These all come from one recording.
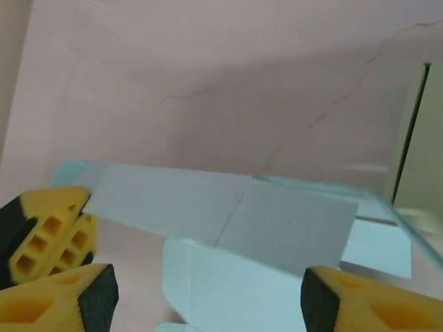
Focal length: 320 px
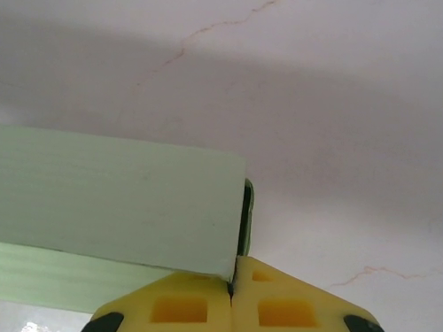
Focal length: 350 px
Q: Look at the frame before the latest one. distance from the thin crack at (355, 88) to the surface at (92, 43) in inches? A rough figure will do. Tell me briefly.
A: 15 inches
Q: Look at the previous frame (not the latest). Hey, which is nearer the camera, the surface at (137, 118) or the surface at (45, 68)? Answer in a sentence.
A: The surface at (137, 118) is closer.
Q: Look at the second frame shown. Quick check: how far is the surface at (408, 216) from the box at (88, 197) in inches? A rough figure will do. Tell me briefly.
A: Looks like 7 inches.
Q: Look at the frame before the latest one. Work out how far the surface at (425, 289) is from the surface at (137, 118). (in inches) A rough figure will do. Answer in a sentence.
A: I get 13 inches.
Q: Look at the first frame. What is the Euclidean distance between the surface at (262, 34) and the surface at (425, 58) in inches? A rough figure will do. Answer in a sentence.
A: I get 6 inches.
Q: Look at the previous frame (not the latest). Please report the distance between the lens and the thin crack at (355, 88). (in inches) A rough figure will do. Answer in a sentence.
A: I'd estimate 11 inches.
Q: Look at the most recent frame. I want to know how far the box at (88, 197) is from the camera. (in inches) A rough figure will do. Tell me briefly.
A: Around 3 inches.
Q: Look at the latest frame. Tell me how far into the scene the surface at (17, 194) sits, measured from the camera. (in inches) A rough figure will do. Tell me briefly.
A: Looks like 3 inches.
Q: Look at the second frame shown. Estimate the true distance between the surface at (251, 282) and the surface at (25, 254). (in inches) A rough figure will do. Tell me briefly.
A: Around 2 inches, point to point.
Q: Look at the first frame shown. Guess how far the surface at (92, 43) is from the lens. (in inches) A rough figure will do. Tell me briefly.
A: 19 inches.
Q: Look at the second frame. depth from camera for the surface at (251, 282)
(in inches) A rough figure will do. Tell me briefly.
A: Looks like 3 inches.
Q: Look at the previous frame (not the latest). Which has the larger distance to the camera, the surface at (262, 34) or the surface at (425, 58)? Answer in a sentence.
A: The surface at (262, 34) is the more distant one.
